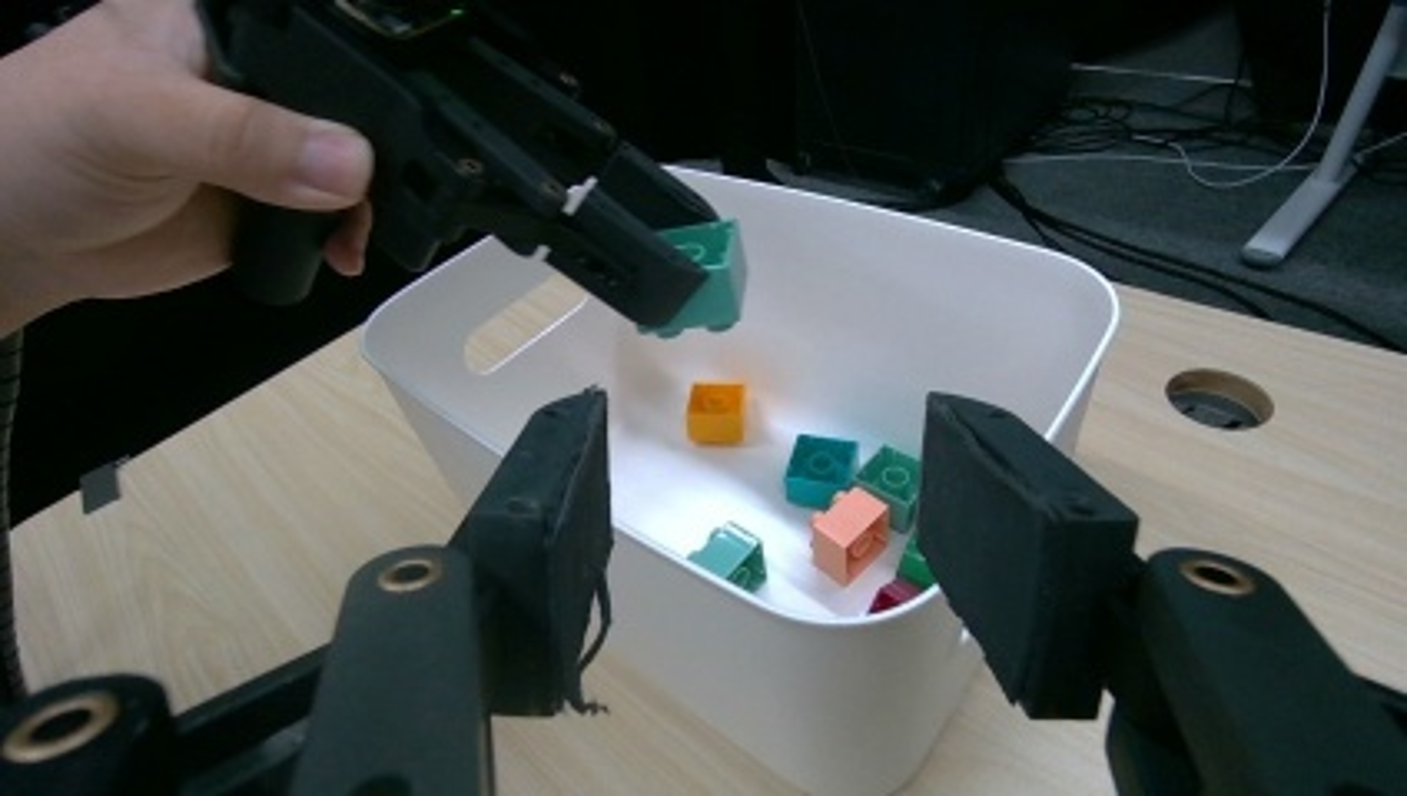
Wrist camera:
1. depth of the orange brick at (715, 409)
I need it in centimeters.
About 40.8 cm.
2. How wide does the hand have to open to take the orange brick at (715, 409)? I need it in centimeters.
About 3.2 cm.
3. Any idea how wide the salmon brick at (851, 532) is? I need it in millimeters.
About 42 mm.
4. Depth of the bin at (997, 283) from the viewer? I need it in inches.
About 11.2 in.
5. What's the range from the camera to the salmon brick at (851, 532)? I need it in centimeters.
About 32.4 cm.
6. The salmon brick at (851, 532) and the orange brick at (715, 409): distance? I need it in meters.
About 0.116 m.
